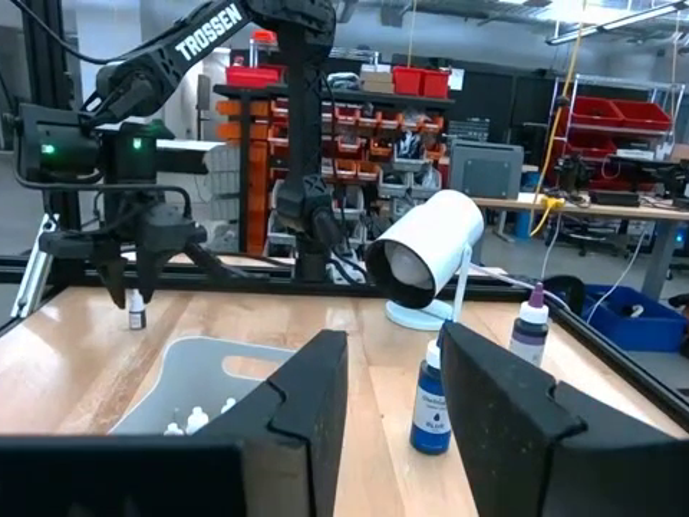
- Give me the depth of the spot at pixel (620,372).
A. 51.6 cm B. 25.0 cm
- A.
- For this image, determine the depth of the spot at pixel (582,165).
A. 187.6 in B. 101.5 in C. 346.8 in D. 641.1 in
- B.
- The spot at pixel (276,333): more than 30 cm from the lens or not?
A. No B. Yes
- B.
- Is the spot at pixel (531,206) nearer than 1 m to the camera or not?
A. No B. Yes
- A.
